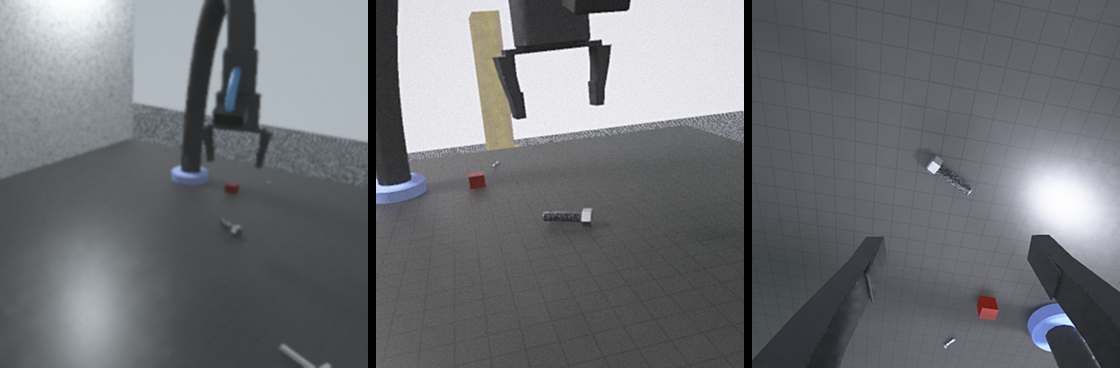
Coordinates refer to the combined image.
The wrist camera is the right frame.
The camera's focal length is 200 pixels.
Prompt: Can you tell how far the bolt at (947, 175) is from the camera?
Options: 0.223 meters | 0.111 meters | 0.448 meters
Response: 0.223 meters

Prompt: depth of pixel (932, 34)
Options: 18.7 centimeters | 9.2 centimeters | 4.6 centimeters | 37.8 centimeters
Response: 18.7 centimeters

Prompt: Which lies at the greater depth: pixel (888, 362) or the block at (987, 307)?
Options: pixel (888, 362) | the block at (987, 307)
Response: pixel (888, 362)

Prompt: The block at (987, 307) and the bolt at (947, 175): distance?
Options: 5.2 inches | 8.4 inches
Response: 8.4 inches

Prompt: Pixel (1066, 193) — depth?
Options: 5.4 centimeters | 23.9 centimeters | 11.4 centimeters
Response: 23.9 centimeters

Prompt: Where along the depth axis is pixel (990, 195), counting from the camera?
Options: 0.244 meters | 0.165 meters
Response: 0.244 meters

